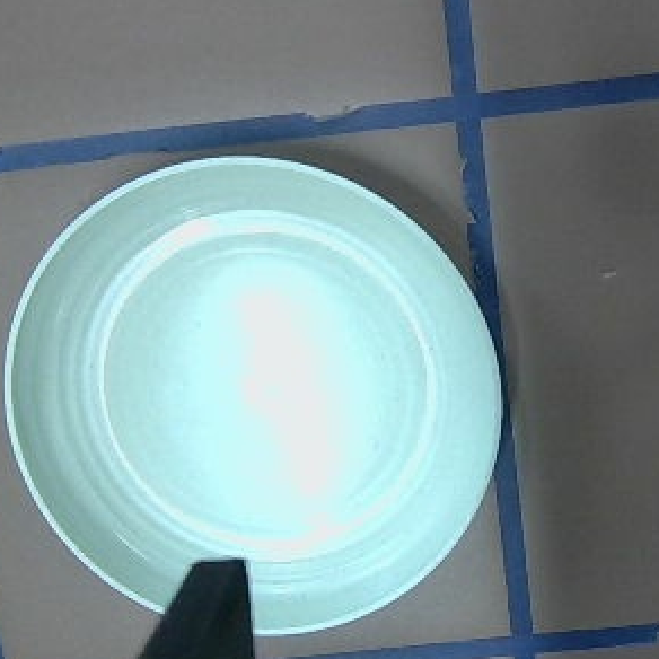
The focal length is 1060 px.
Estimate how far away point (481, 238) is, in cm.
42.7
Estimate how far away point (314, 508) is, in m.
0.448
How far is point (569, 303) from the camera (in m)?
0.434
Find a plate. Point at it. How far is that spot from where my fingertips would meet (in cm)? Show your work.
Where the fingertips would meet: pixel (565, 584), depth ≈ 15.9 cm
Plate: pixel (251, 389), depth ≈ 43.7 cm
Forward = object depth − fingertip depth = 43.7 − 15.9 = 27.8 cm
Right of the fingertips ≈ -11.0 cm
Down from the fingertips ≈ -1.3 cm
Distance = √(forward² + right² + down²) = √(27.8² + (-11.0)² + (-1.3)²) = 29.9 cm
